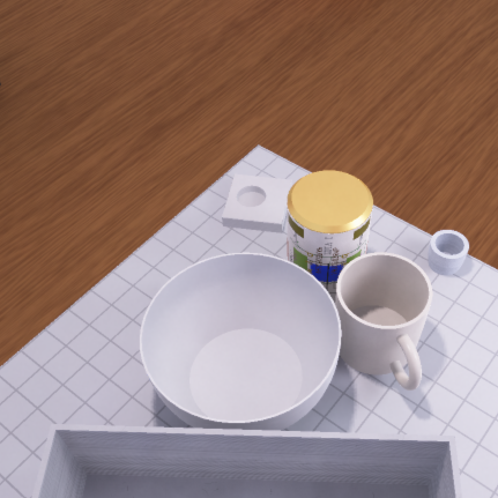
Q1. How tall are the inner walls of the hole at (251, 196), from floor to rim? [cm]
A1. 0.9 cm

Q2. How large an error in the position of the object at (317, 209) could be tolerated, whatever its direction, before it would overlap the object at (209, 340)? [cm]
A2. 2.2 cm

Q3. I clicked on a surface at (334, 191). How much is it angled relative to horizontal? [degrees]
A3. 0°

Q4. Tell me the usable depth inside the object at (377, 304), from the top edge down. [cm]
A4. 7.3 cm

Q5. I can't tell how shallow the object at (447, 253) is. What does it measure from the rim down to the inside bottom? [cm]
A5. 2.6 cm

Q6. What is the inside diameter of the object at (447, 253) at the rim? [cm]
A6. 2.8 cm

